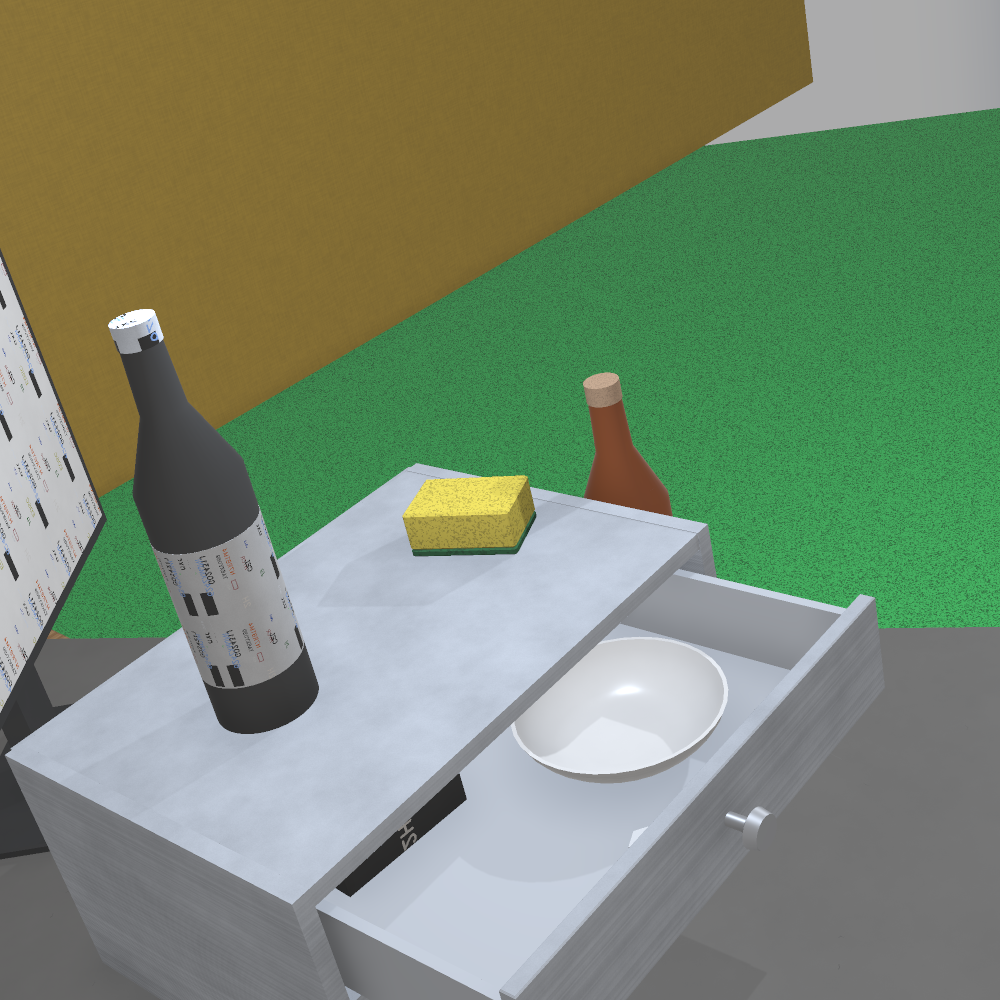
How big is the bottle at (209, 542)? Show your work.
Actual size ≈ 30.6 cm
Edges: (131, 312), (273, 729)
Size in pixels = √((273 - 131)² + (729 - 312)²) = 441 px
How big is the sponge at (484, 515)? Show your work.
Actual size ≈ 10.8 cm
Edges: (403, 519), (535, 514)
Size in pixels = √((535 - 403)² + (519 - 514)²) = 132 px
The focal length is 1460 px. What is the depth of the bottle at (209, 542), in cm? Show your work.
Depth = focal length × actual size / size in pixels = 1460 × 30.6 / 441 = 101.3 cm
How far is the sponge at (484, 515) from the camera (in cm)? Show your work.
Depth = focal length × actual size / size in pixels = 1460 × 10.8 / 132 = 119.5 cm
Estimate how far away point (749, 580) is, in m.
2.849
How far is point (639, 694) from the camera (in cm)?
111.7
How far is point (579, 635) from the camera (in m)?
1.043
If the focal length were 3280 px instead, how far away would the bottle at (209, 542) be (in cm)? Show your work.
Depth = focal length × actual size / size in pixels = 3280 × 30.6 / 441 = 227.6 cm
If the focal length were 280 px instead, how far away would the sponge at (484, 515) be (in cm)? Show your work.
Depth = focal length × actual size / size in pixels = 280 × 10.8 / 132 = 22.9 cm
